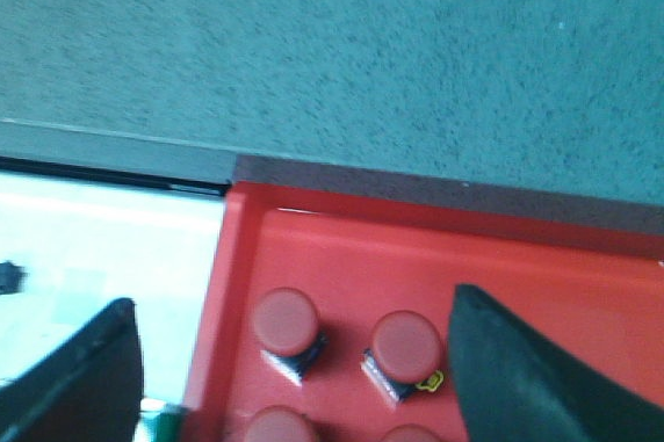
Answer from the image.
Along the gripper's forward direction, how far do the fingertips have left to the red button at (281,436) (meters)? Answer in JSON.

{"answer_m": 0.127}

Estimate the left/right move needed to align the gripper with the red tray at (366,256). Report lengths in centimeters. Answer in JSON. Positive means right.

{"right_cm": 5.1}

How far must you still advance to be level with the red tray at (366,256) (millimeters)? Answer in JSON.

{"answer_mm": 269}

